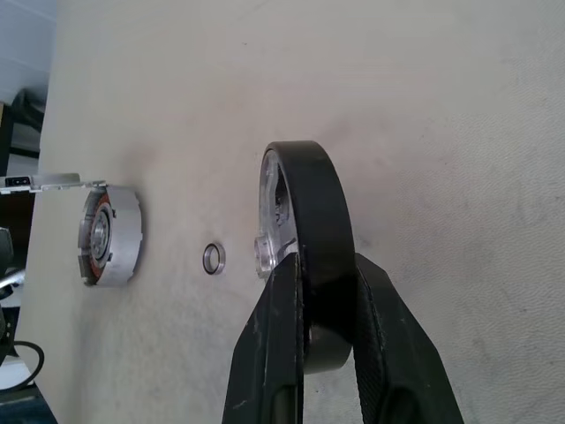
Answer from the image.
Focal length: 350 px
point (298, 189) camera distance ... 0.085 meters
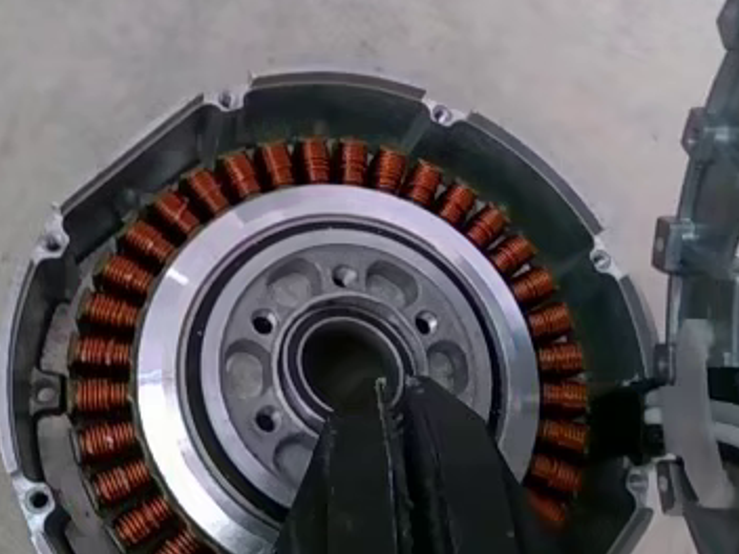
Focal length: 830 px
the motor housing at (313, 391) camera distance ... 0.111 meters
